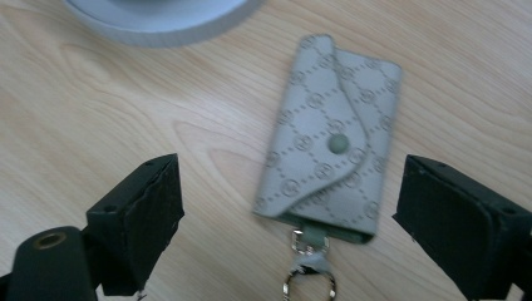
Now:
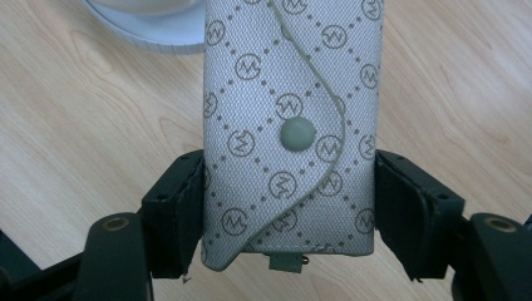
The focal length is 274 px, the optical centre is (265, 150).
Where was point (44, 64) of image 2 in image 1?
[34, 87]
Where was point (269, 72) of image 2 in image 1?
moved
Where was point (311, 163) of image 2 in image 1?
moved
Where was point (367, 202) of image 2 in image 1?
moved
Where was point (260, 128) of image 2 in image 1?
moved
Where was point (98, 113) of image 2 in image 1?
[99, 131]
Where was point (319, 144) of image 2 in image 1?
moved
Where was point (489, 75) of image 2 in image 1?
out of view
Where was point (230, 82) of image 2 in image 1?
moved
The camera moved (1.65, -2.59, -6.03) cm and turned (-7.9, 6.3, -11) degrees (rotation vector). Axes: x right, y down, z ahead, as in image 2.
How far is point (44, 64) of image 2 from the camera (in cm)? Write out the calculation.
In image 1: (34, 87)
Lens distortion: small
With the camera's turn undone = (34, 87) rotated by (7.9, -6.3, 11) degrees = (-15, -18)
Parallax in y = -18 − 64 = -82 px
Pixels from centre = -18 − 150 = -168 px
Depth = (focal length × move down − pixels from centre × move ahead) ÷ parallax = (274 × (-2.59) − (-168) × (-6.03)) ÷ (-82) = (-709.66 − 1013.04) ÷ (-82) = -1722.7 ÷ (-82) = 21.0 cm
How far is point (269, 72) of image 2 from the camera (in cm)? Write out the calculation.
In image 1: it moved, so can't triangulate
Depth ≈ 8.3 cm
